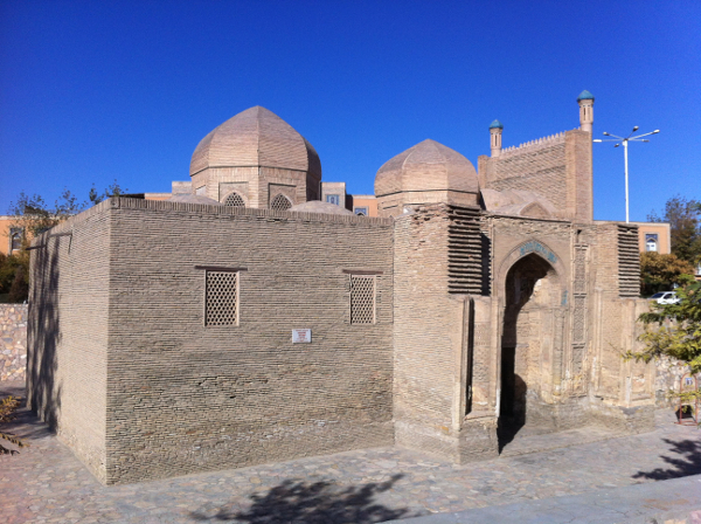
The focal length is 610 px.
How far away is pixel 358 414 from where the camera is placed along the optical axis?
11.7 metres

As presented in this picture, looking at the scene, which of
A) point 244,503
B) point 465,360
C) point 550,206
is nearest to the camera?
point 244,503

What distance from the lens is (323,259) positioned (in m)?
11.5

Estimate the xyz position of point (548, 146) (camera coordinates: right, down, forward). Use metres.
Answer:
(5.45, -3.16, 16.69)

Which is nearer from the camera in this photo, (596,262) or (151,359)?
(151,359)

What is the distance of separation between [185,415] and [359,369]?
3425 millimetres

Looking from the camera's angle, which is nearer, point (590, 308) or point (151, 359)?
point (151, 359)

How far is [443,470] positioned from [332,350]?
293cm

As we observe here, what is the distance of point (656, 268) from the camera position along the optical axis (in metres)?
31.0

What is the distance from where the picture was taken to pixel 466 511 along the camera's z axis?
3756mm

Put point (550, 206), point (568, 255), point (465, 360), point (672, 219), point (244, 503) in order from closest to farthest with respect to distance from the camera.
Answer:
point (244, 503)
point (465, 360)
point (568, 255)
point (550, 206)
point (672, 219)

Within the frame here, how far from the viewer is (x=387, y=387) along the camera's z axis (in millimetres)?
12094

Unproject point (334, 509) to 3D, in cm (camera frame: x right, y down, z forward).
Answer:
(-23, 356, 873)

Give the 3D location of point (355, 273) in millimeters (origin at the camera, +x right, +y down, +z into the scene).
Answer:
(103, 217, 11867)

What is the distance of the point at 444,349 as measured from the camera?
11.0 meters

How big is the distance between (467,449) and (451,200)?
6880 millimetres

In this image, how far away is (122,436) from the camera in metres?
9.55

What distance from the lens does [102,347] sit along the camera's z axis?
384 inches

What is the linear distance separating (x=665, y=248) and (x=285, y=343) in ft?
113

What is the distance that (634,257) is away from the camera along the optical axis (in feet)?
46.1

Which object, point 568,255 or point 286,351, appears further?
point 568,255

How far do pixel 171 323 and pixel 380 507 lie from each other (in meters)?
4.41

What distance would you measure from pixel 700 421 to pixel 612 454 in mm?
4620
